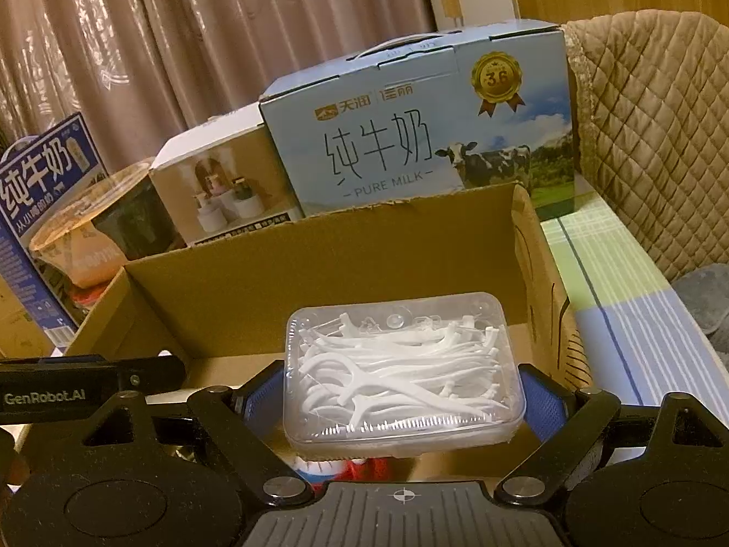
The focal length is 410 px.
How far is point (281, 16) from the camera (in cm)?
103.1
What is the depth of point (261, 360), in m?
0.351
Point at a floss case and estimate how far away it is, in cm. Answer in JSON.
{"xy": [402, 374], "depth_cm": 12.1}
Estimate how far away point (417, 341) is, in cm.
12.9
